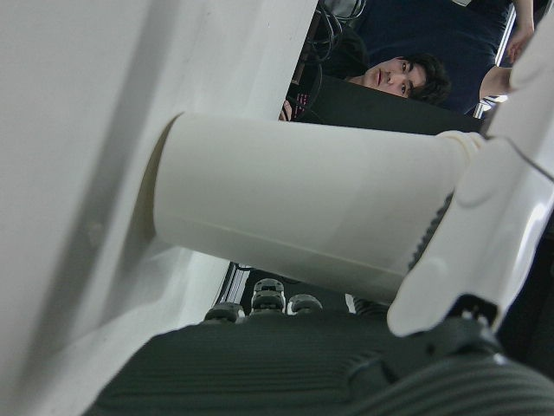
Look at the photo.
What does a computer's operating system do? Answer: It manages the computer's hardware and lets other programs run on it.
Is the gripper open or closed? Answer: It looks partly closed, with its fingers around a pale cylindrical object.
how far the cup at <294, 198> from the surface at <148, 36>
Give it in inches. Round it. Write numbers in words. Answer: three inches
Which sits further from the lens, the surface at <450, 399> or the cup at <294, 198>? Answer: the cup at <294, 198>
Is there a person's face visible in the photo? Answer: Yes, a person with dark hair can be seen near the top.
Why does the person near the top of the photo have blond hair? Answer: Their hair is dark, not blond.
